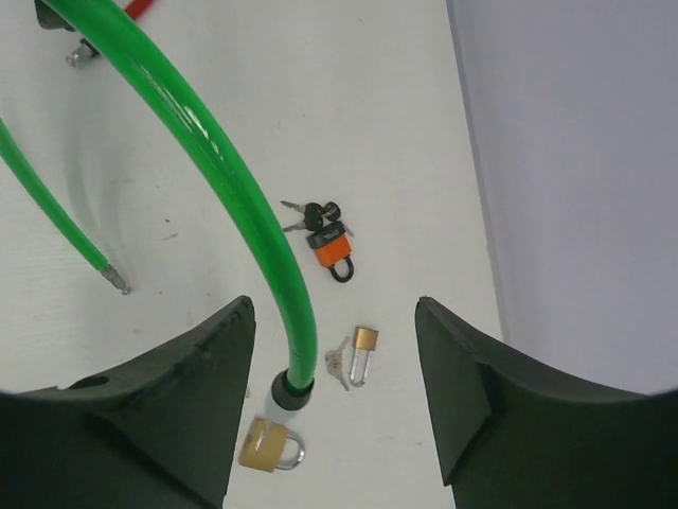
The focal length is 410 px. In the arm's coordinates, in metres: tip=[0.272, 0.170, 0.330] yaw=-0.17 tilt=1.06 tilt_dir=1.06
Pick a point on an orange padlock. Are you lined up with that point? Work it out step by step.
Orange padlock: pixel (331, 246)
Where the gripper would land if lowered straight down: (183, 298)
Gap right in the picture ≈ 0.160 m
Gap up in the picture ≈ 0.060 m
Picture right, in the arm's axes = (cos(yaw), sin(yaw)) = (cos(-0.17), sin(-0.17)) = (0.986, -0.169)
Picture up, in the arm's axes = (-sin(yaw), cos(yaw)) = (0.169, 0.986)
Move = gap right * picture right + gap up * picture up = 0.160 * (0.986, -0.169) + 0.060 * (0.169, 0.986) = (0.168, 0.032) m
Goal = tip + move = (0.272, 0.170) + (0.168, 0.032) = (0.440, 0.202) m
Distance to move = sqrt(0.168^2 + 0.032^2) = 0.171 m
Lined up (within 0.02 m)? 0.171 >= 0.02, so no
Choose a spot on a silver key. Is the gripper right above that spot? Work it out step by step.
Silver key: pixel (335, 355)
Where the gripper would land if lowered straight down: (183, 298)
Gap right in the picture ≈ 0.177 m
Gap up in the picture ≈ -0.070 m
Picture right, in the arm's axes = (cos(yaw), sin(yaw)) = (cos(-0.17), sin(-0.17)) = (0.986, -0.169)
Picture up, in the arm's axes = (-sin(yaw), cos(yaw)) = (0.169, 0.986)
Move = gap right * picture right + gap up * picture up = 0.177 * (0.986, -0.169) + (-0.070) * (0.169, 0.986) = (0.163, -0.099) m
Goal = tip + move = (0.272, 0.170) + (0.163, -0.099) = (0.435, 0.071) m
Distance to move = sqrt(0.163^2 + (-0.099)^2) = 0.191 m
Lined up (within 0.02 m)? 0.191 >= 0.02, so no
